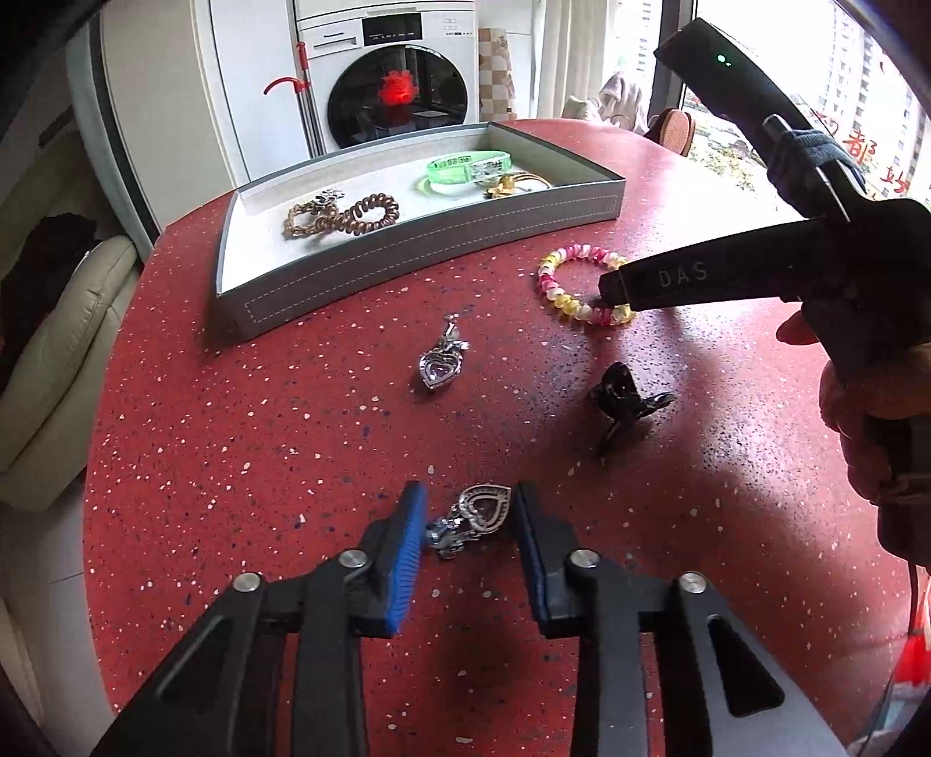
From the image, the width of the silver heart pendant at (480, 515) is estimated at 0.016 metres.
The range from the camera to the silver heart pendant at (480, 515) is 0.124 metres.
